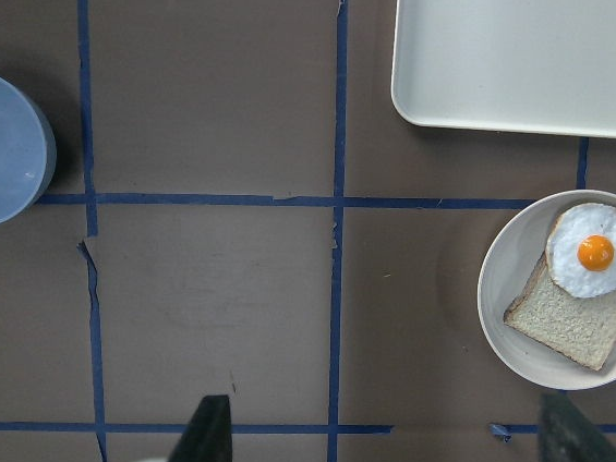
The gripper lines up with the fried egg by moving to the right.
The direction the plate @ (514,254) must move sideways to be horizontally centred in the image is left.
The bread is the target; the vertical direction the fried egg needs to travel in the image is down.
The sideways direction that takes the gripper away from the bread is left.
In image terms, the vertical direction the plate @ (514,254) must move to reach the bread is down.
